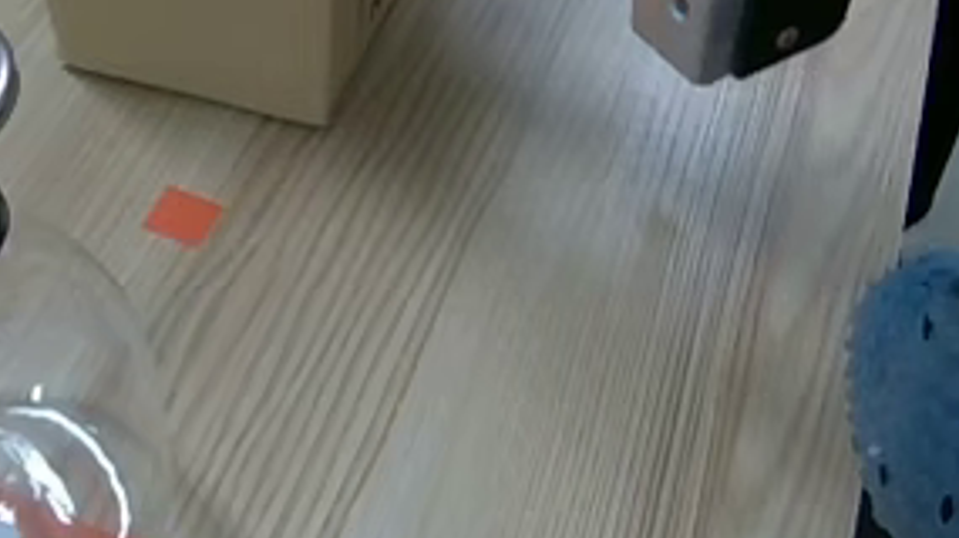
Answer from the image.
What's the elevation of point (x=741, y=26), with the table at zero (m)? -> 0.119 m.
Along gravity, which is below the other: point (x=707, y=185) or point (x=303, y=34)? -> Point (x=707, y=185).
